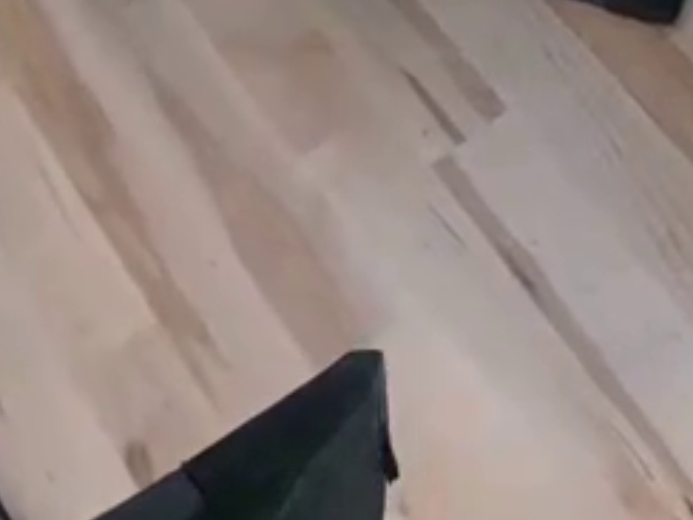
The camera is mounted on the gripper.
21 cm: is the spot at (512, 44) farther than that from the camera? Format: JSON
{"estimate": true}
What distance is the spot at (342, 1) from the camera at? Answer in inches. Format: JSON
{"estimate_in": 16.9}
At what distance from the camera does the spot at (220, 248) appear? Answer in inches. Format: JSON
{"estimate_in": 16.5}
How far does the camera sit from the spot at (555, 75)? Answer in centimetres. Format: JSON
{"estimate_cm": 39.2}
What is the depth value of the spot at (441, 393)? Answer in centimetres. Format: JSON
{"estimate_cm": 37.5}
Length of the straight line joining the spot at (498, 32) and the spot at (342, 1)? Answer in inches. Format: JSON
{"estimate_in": 3.0}
